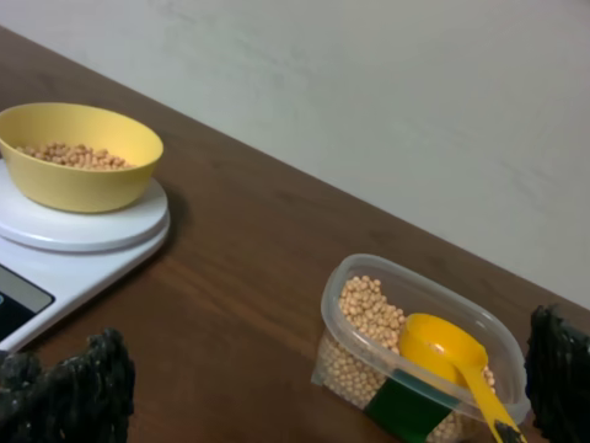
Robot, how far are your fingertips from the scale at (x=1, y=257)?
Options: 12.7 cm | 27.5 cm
27.5 cm
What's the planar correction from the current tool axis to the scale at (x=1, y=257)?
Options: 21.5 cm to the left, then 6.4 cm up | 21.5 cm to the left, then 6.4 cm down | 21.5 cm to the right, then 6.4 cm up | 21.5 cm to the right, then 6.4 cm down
21.5 cm to the left, then 6.4 cm down
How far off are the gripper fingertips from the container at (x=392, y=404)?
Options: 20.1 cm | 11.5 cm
20.1 cm
